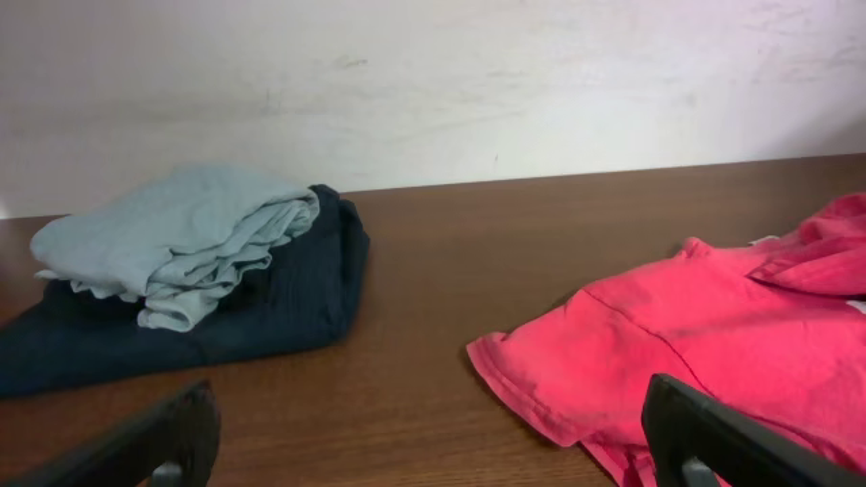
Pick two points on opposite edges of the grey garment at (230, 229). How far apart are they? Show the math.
True size ≈ 20.5 cm
Opposite edges: (86, 290), (315, 195)
Size in the image = √((315 - 86)² + (290 - 195)²) = 248 px
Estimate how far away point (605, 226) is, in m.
0.50
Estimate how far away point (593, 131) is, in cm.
60.4
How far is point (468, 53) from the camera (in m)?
0.54
